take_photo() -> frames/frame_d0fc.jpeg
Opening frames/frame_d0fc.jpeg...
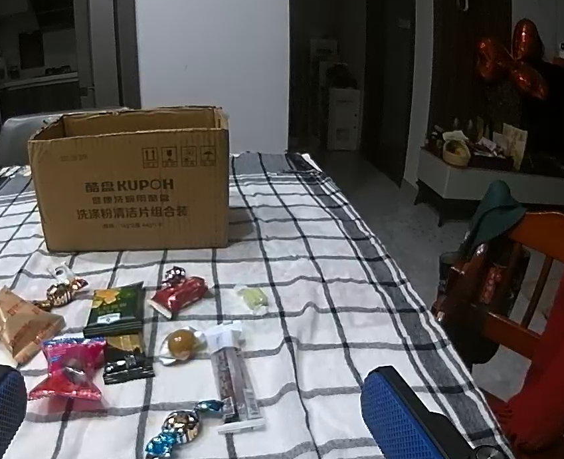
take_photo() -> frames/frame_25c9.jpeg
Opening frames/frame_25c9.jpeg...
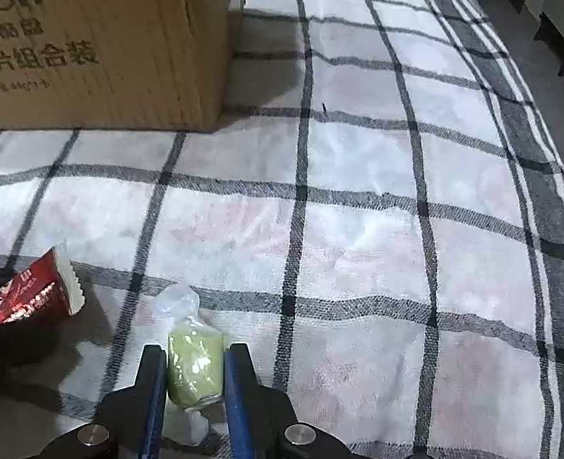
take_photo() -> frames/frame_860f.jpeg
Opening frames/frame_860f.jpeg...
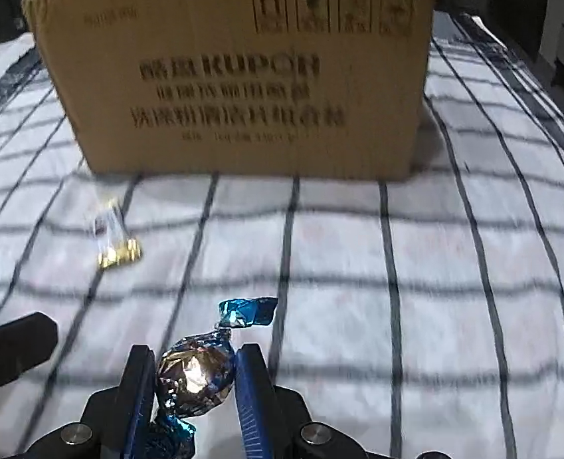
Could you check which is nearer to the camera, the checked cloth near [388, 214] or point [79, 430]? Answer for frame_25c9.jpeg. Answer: point [79, 430]
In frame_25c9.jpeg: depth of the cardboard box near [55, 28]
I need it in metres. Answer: 0.14 metres
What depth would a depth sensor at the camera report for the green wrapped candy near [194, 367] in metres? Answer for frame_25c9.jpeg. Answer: 0.12 metres
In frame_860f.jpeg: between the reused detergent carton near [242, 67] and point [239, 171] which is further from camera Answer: point [239, 171]
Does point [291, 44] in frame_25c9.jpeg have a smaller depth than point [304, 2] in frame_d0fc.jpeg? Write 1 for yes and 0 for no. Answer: 1
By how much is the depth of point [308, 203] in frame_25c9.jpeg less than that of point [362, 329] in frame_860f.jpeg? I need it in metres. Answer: 0.03 metres
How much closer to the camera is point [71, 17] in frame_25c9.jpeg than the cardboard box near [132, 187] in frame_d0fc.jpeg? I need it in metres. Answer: 0.31 metres
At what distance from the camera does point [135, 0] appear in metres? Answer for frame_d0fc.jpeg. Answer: 1.33 metres
